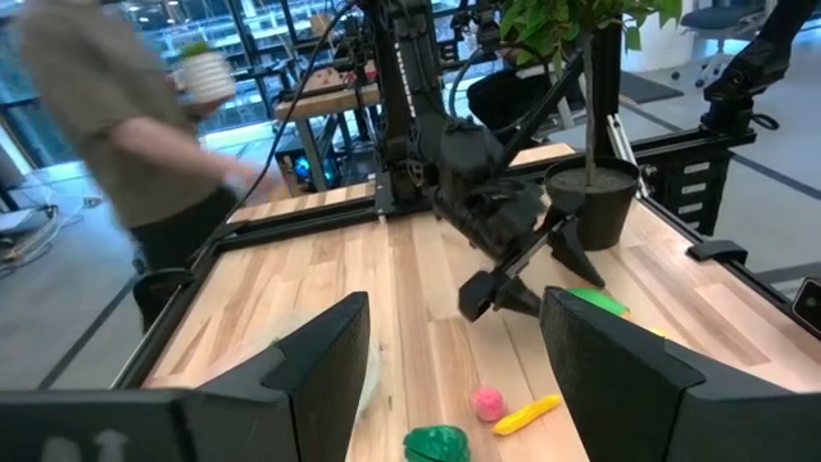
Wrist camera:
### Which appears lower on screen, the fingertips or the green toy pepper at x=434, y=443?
The green toy pepper at x=434, y=443.

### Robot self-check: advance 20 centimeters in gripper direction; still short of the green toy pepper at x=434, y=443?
No.

